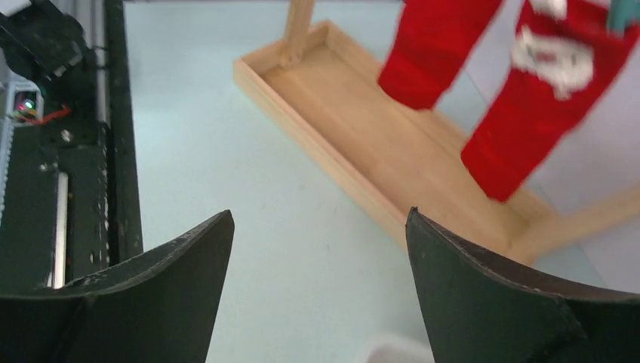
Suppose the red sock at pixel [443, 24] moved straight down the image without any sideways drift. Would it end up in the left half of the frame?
no
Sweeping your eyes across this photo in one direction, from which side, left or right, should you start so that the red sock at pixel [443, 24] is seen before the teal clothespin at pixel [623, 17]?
left
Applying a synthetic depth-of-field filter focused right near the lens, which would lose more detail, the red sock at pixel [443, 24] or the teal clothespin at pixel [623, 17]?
the red sock
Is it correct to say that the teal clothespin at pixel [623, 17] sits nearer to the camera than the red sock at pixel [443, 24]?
yes
